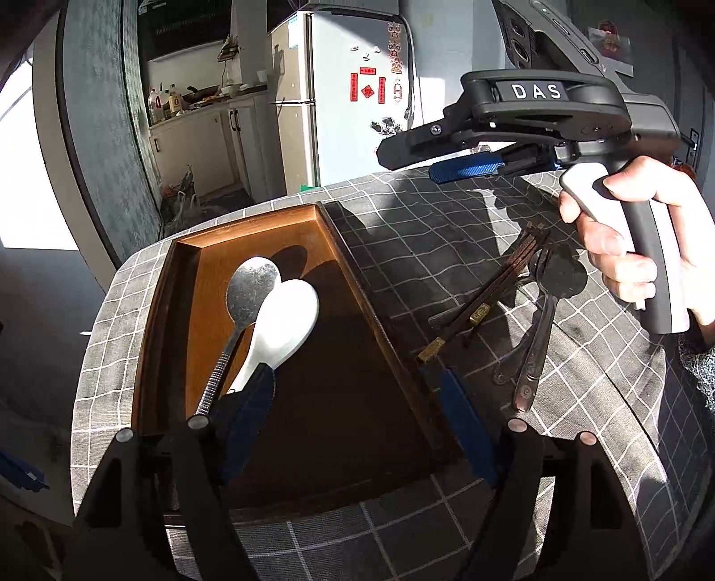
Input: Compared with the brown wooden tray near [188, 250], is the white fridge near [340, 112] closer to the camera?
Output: no
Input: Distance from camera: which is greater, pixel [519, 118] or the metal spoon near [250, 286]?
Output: the metal spoon near [250, 286]
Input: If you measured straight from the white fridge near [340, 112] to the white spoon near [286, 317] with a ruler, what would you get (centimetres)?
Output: 78.2 centimetres
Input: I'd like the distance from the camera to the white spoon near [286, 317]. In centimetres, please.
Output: 17.0 centimetres
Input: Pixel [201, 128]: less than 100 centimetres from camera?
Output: no
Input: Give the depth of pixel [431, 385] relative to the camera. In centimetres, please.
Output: 16.2 centimetres
